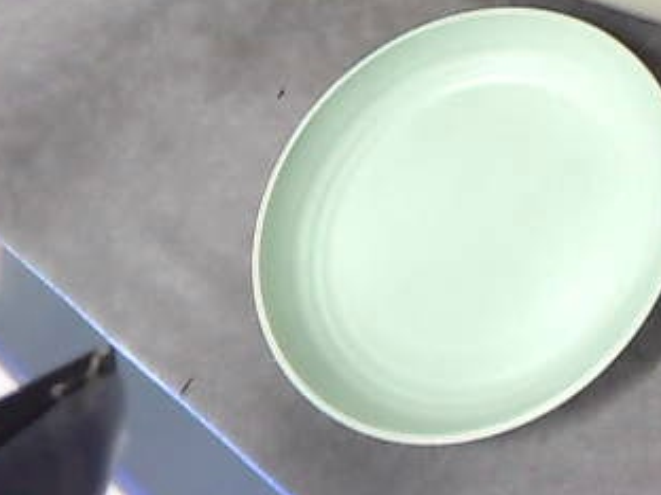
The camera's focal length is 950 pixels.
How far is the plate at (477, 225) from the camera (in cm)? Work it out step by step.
Actual span ≈ 19.9 cm
Edges: (317, 408), (621, 44)
Span in pixels = √((621 − 317)² + (408 − 44)²) = 474 px
Depth = focal length × actual span / span in pixels = 950 × 19.9 / 474 = 39.9 cm
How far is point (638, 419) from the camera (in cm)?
36.1
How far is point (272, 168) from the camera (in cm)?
49.2
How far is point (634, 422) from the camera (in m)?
0.361
